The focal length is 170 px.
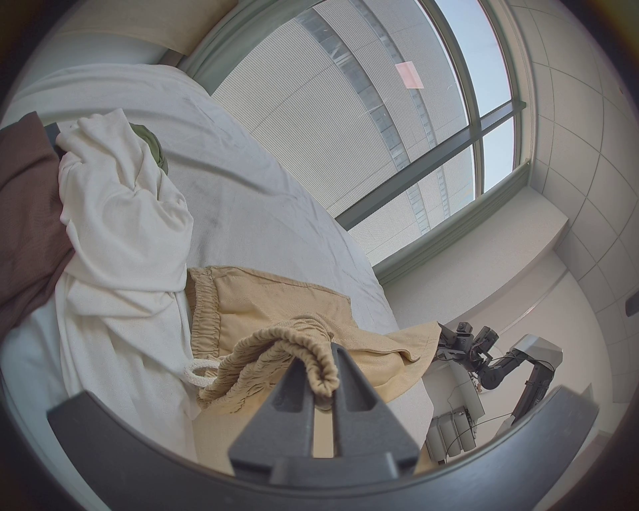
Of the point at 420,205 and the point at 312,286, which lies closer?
the point at 312,286

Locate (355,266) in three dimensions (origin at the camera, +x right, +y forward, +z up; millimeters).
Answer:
(209, 972, -58)

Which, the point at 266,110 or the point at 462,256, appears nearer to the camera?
the point at 266,110

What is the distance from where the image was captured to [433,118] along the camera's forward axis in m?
1.003

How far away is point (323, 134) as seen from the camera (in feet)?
3.293

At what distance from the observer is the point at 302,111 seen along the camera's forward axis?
2.869 feet

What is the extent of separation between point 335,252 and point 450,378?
8.068 ft

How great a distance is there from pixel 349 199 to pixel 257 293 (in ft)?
4.340

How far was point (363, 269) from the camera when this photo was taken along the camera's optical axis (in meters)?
1.104

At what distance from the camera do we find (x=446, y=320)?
156.5 centimetres

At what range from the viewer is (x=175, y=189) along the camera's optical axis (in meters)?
0.186

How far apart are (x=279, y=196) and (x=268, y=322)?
494 millimetres

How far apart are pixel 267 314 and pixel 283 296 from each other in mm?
95

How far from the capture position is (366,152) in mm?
1147

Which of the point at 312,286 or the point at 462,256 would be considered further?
the point at 462,256

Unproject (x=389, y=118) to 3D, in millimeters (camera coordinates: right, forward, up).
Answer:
(507, 985, 996)

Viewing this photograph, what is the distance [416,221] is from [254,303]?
6.002ft

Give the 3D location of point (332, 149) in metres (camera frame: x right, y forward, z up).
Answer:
(0.098, 1.091, 0.748)

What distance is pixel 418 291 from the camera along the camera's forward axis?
6.092 feet

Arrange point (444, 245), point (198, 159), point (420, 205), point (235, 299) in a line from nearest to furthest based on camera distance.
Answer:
point (235, 299), point (198, 159), point (420, 205), point (444, 245)

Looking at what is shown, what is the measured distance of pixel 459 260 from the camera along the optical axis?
1.698 m

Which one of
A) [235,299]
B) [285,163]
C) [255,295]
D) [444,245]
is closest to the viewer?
[235,299]

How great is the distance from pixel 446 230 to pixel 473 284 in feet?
2.281
